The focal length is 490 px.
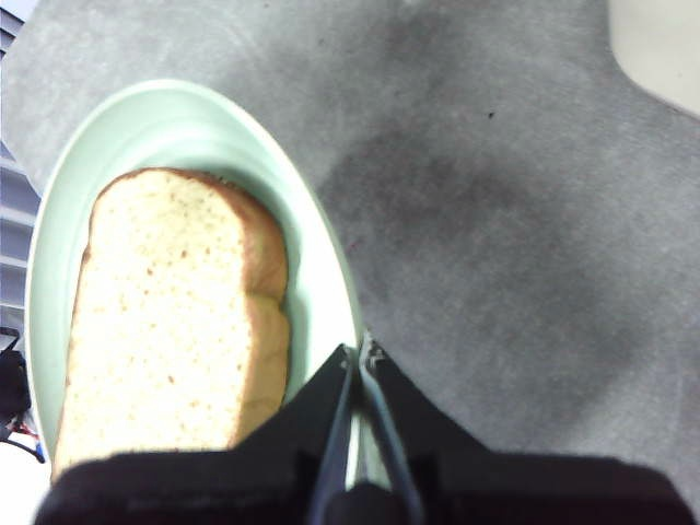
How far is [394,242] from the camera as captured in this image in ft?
0.958

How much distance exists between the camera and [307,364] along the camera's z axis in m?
0.165

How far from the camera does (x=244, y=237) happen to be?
0.544 feet

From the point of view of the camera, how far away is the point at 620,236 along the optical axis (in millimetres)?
234

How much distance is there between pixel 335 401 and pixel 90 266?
0.150 metres

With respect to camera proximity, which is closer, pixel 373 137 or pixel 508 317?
pixel 508 317

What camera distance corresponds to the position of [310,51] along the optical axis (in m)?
0.364

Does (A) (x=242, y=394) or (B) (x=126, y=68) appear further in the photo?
(B) (x=126, y=68)

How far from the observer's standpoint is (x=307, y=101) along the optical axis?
1.162 ft

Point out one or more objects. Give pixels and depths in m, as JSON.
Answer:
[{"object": "pale green plate", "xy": [164, 120], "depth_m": 0.181}, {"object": "bread", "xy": [164, 317], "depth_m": 0.180}]

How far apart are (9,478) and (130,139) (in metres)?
0.386

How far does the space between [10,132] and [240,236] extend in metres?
0.526

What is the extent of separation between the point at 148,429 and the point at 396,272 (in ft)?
0.506

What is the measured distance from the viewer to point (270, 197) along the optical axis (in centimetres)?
17.2

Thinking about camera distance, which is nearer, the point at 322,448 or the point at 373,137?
the point at 322,448

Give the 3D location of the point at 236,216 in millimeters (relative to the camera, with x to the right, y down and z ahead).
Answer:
(-42, -15, 168)

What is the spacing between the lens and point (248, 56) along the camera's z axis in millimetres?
394

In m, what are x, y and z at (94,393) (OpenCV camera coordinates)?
(-0.103, 0.052, 0.193)
